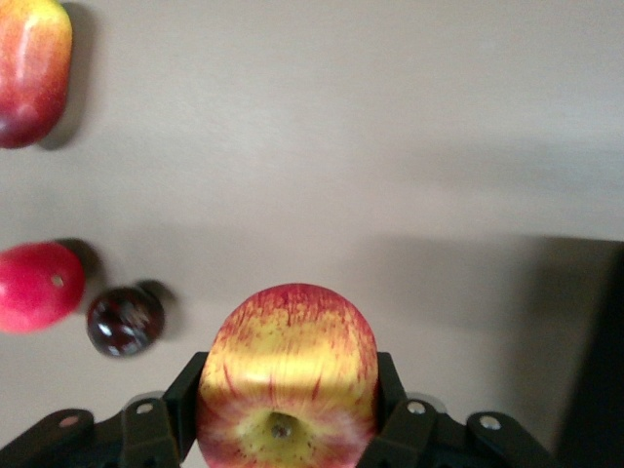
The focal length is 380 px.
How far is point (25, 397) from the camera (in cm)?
39.3
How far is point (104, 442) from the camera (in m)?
0.104
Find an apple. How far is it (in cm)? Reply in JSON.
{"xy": [287, 392], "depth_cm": 11.3}
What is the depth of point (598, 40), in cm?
24.7
